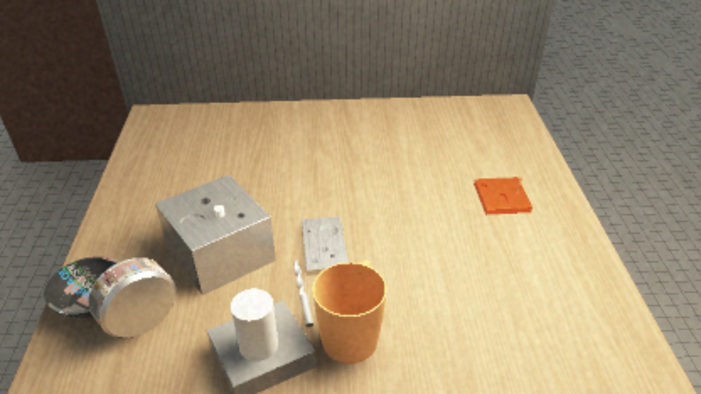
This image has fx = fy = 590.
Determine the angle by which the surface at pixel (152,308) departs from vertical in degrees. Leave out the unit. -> 0
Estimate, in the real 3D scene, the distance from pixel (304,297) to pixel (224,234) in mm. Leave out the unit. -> 114
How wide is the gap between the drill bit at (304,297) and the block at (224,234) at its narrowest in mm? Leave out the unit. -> 25
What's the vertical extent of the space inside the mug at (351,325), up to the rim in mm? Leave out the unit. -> 77
